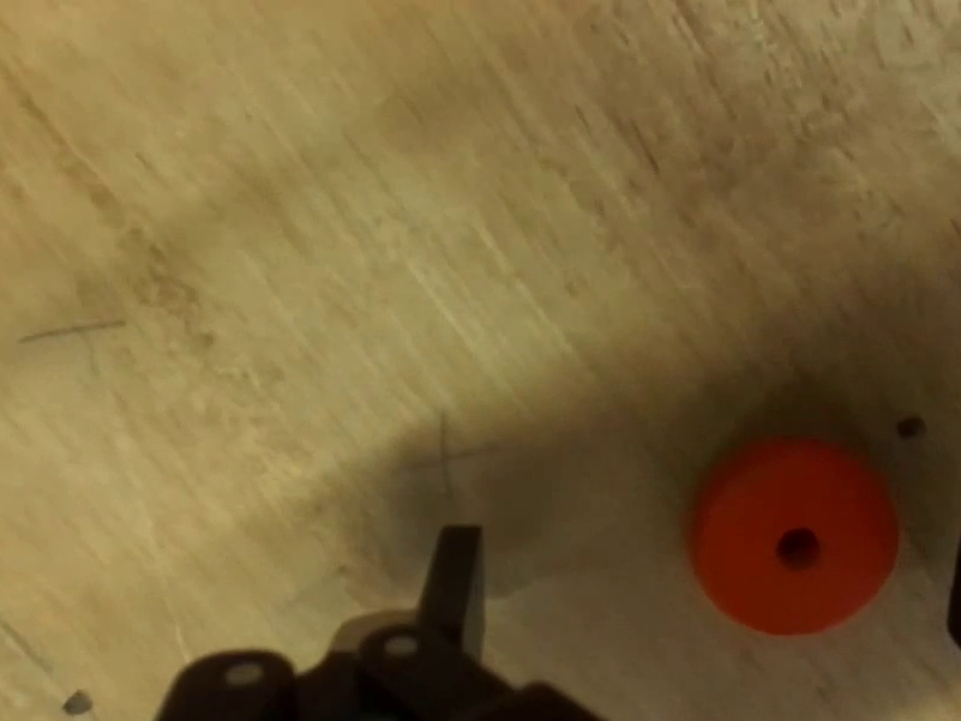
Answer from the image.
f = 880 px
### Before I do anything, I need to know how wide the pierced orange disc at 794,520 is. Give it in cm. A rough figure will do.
approx. 4 centimeters

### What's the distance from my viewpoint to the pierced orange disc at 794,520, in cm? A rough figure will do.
approx. 15 centimeters

